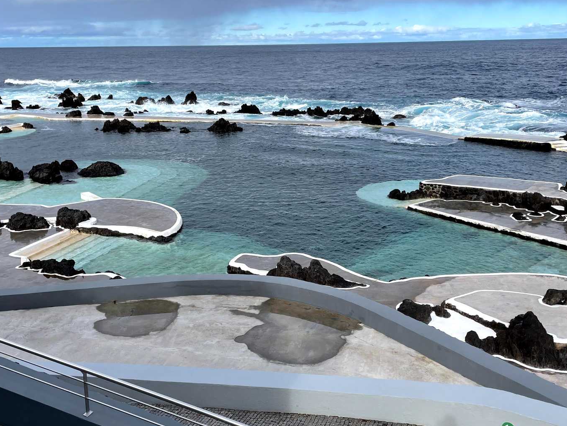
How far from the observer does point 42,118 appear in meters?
53.9

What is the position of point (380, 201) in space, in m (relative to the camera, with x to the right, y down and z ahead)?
(4.43, -0.54, 27.31)

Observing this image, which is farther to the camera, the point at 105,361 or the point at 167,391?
the point at 105,361

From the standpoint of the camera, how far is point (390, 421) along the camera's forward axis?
630 centimetres

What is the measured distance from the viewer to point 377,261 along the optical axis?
19.7 m

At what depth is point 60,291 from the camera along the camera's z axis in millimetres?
10232

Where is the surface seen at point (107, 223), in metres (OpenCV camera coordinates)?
(-6.53, 0.40, 22.01)

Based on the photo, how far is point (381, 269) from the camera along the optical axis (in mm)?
18946

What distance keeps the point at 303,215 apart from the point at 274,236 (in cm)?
329

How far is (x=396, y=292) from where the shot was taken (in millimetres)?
16119

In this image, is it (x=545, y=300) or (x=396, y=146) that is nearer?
(x=545, y=300)

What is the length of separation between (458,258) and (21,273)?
13585 mm

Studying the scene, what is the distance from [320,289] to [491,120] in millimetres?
53058

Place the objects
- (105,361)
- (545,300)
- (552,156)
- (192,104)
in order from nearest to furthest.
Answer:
(105,361) → (545,300) → (552,156) → (192,104)

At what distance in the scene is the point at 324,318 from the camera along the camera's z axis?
30.9 feet

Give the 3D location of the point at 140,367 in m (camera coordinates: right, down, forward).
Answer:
(-1.74, 1.87, 7.23)

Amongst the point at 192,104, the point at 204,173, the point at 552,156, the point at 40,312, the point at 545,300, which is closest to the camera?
the point at 40,312

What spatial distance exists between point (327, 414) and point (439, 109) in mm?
61659

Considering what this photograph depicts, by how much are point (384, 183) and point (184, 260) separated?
1483 cm

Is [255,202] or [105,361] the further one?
[255,202]

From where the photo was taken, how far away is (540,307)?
47.4 feet

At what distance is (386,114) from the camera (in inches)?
2449

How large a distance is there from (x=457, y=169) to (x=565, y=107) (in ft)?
124
